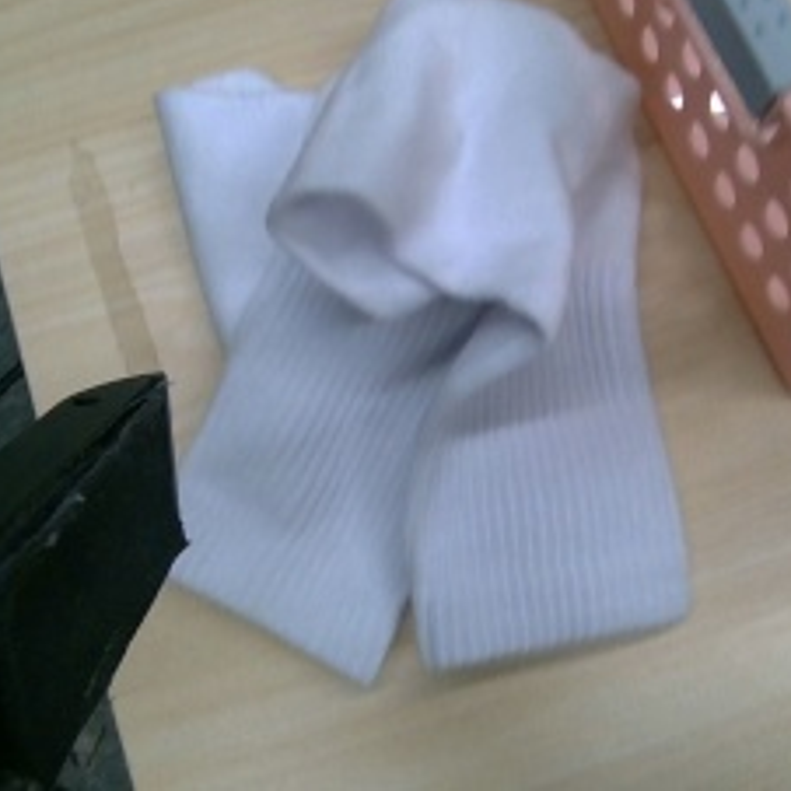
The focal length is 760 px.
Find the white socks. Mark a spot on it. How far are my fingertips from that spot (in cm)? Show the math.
Where the fingertips would meet: at (499, 414), depth: about 11.2 cm
White socks: at (442, 386), depth: about 21.0 cm
Ahead = object depth - fingertip depth = 21.0 - 11.2 = 9.8 cm
Right of the fingertips: about -0.6 cm
Down from the fingertips: about -0.2 cm
Total distance = sqrt(ahead^2 + right^2 + down^2) = sqrt(9.8^2 + (-0.6)^2 + (-0.2)^2) = 9.8 cm
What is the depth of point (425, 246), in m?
0.17
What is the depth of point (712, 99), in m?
0.18
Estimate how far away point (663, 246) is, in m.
0.22
